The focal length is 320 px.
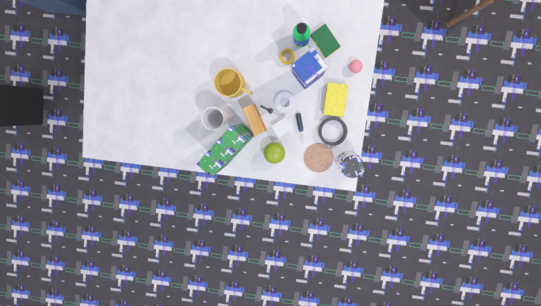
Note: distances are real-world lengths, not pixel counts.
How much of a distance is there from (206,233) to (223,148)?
51.42 inches

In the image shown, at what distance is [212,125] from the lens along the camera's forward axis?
1.053 m

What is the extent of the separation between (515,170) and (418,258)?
77.7cm

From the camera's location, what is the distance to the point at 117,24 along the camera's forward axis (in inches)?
43.17

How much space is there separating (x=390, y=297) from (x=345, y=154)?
1.466 metres

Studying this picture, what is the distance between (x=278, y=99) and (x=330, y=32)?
0.879 feet

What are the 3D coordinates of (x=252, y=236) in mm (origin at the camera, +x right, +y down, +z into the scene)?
(-113, 541, 2052)

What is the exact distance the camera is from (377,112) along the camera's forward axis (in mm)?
1884

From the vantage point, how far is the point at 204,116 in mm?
1010

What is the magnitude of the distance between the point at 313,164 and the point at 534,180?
1613mm

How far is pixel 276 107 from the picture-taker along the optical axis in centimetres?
106.7

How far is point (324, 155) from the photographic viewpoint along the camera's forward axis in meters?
1.089

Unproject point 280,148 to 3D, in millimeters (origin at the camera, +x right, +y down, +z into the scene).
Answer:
(34, -17, 1046)

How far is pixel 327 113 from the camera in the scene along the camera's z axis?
1.038 metres

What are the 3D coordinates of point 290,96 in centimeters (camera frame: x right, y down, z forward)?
(6.6, -19.0, 105.8)

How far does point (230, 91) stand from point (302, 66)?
1.045ft

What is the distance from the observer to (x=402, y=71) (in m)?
1.841

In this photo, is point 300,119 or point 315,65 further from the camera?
point 300,119

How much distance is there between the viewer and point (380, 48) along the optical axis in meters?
1.835
